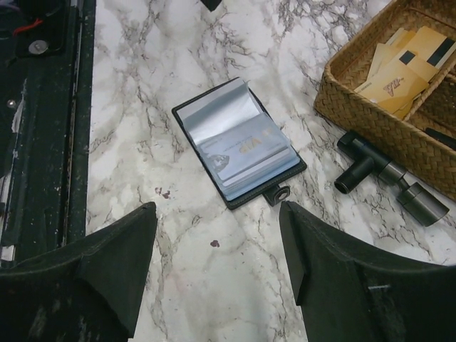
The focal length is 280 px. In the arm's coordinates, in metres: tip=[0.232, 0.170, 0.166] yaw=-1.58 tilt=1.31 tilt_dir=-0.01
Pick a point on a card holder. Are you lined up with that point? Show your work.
Card holder: at (274, 194)
Spot straight below the gripper: (227, 255)
Offset right in the image: about 0.052 m
Offset up in the image: about 0.064 m
Image right, in the arm's axes = (cos(yaw), sin(yaw)) = (cos(-1.58), sin(-1.58)) = (-0.009, -1.000)
Image up, in the arm's axes = (-sin(yaw), cos(yaw)) = (1.000, -0.009)
Move = offset right * image right + offset up * image up = 0.052 * (-0.009, -1.000) + 0.064 * (1.000, -0.009) = (0.064, -0.053) m
Goal = tip + move = (0.232, 0.170) + (0.064, -0.053) = (0.296, 0.117) m
Length of the move = sqrt(0.064^2 + (-0.053)^2) = 0.083 m
Lined up (within 0.02 m)? 0.083 >= 0.02, so no
